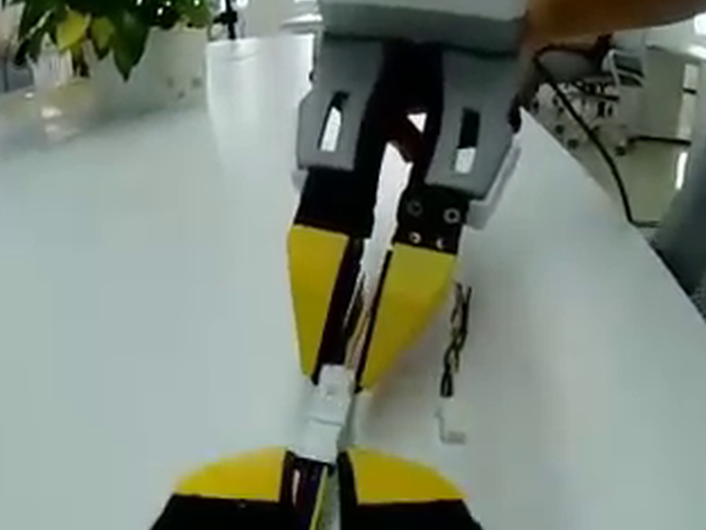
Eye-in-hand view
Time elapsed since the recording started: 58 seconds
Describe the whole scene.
Two grippers with yellow and black fingers meet over a white table, with a small white connector between them. Another short twisted cable with a white connector lies on the table nearby. A leafy plant is at the top left, and part of a room with office chairs is visible at the top right.
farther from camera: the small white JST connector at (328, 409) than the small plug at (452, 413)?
No
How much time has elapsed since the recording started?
58 seconds
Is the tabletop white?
Yes, the tabletop is white.
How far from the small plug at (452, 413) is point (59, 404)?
16.2 cm
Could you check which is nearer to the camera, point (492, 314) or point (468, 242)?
Point (492, 314)
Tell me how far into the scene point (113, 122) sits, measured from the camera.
60.8 cm
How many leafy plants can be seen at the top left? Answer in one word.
One
